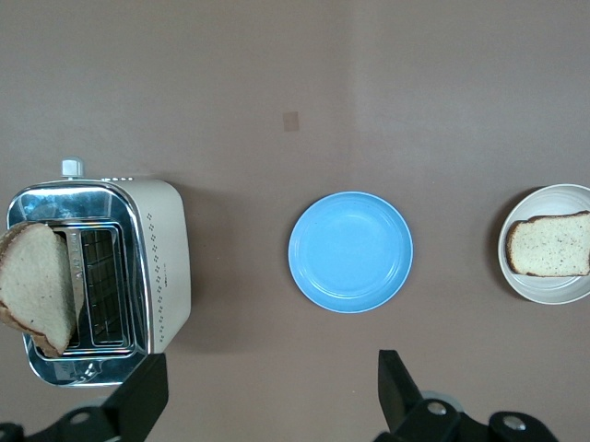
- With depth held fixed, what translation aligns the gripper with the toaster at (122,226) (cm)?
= 18.8 left, 4.0 up
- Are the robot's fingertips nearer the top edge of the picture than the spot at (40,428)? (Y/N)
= Y
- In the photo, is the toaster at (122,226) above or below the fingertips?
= above
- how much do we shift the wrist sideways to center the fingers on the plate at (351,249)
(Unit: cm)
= 9.7 right
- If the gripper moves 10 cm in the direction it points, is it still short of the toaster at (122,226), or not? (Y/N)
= Y
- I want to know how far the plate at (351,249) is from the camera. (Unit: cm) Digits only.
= 58.4
